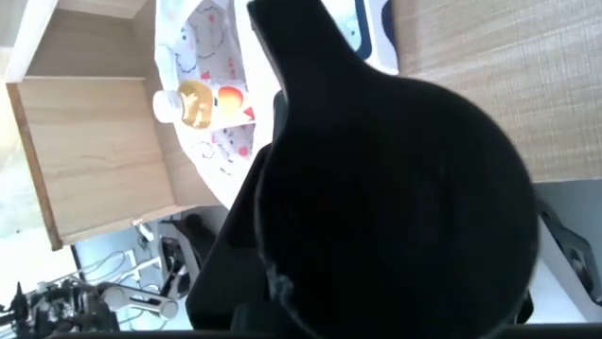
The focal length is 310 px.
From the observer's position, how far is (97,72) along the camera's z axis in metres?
0.67

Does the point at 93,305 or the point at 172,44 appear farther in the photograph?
the point at 93,305

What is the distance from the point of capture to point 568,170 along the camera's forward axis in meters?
0.28

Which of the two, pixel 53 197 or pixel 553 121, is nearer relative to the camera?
pixel 553 121

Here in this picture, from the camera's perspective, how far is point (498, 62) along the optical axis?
0.30 meters

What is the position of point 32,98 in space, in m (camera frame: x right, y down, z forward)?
(-0.524, -0.138, 0.597)

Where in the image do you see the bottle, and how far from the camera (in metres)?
[192,103], 0.386 metres

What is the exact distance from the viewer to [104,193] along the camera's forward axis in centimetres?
67.4

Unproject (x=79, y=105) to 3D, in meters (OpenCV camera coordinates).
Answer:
(-0.473, -0.136, 0.652)

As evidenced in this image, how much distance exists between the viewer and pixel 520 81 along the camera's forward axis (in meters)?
0.29

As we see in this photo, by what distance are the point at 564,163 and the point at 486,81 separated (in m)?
0.10

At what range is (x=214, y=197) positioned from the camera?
67.0 centimetres

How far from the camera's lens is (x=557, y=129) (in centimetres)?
28.1

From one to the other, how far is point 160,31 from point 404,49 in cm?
31.4

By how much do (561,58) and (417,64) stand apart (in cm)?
12.8

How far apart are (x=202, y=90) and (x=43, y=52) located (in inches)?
17.74

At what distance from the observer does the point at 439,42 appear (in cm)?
33.1

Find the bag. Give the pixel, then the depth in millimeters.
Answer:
(212,150), 474 millimeters

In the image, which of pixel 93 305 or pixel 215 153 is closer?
pixel 215 153
